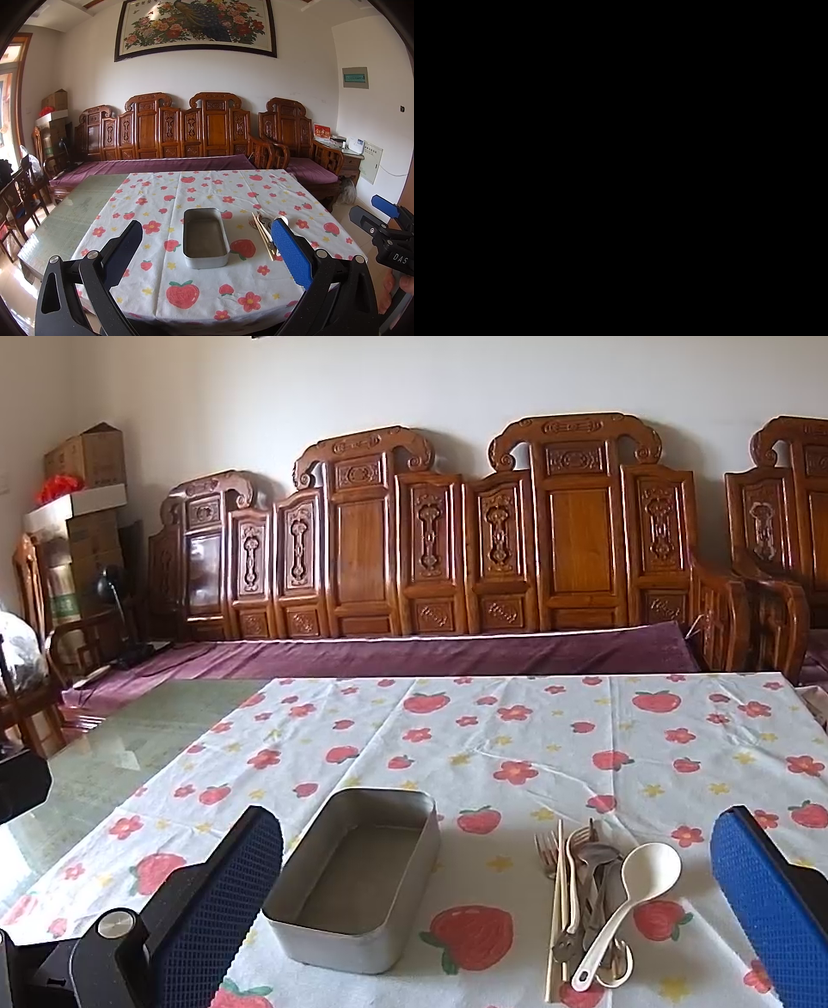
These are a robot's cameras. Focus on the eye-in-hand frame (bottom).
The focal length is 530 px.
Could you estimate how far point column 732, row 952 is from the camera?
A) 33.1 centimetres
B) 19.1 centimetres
A) 33.1 centimetres
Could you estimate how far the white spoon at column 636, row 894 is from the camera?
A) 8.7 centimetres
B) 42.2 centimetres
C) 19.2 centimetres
B) 42.2 centimetres
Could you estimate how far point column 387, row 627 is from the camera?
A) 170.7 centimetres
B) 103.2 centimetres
A) 170.7 centimetres
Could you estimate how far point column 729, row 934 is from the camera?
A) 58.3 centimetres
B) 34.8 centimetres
B) 34.8 centimetres
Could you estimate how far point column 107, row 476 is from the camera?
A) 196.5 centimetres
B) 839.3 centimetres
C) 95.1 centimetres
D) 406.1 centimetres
A) 196.5 centimetres
